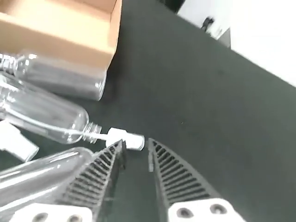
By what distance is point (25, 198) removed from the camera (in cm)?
18.8

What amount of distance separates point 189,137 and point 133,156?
90mm

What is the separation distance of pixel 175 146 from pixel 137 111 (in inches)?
2.65

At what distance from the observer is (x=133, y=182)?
0.772ft

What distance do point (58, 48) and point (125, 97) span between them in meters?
0.10

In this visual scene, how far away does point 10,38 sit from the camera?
0.23 meters

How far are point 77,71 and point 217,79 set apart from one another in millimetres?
246

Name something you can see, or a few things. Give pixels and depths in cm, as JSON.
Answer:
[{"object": "bottle", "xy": [44, 116], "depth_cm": 21.7}]

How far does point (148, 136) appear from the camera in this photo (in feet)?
0.88

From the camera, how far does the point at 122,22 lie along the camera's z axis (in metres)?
0.35

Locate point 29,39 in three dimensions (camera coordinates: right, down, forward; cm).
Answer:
(-12.8, -7.7, 23.4)

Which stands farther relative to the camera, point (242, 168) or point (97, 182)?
point (242, 168)

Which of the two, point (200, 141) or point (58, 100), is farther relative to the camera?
point (200, 141)

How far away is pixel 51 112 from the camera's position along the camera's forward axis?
220 millimetres

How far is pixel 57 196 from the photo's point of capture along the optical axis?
0.08 meters

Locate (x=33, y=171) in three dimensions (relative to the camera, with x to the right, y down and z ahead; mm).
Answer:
(-106, 59, 201)

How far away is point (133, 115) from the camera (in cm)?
27.5

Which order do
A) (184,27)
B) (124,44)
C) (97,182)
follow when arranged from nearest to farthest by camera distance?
(97,182)
(124,44)
(184,27)
